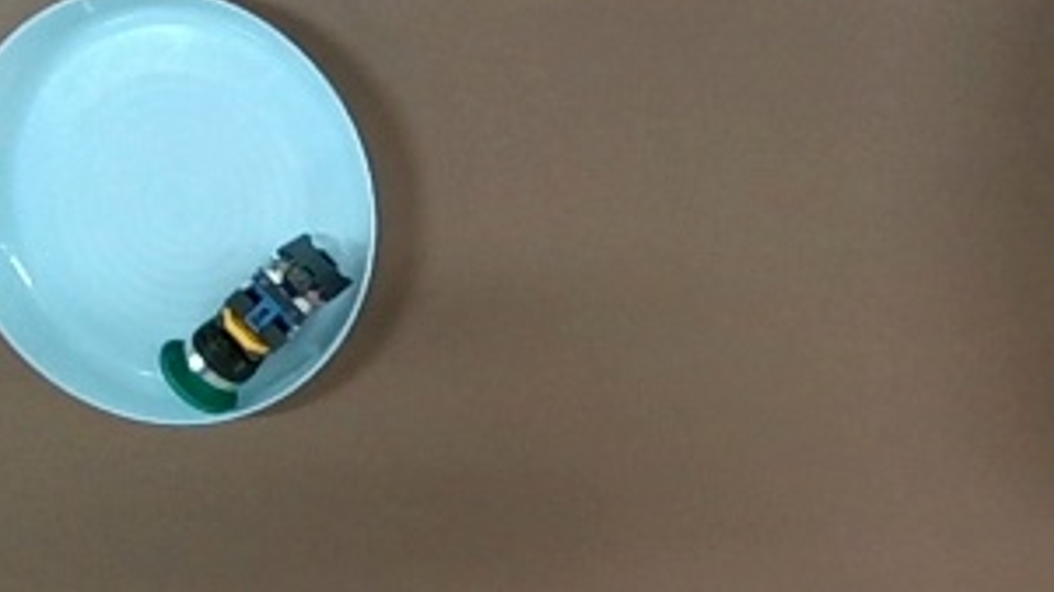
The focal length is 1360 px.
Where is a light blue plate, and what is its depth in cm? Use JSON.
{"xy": [152, 138], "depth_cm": 57.2}
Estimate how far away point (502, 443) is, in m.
0.59
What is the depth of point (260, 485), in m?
0.60
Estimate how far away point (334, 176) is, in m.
0.57
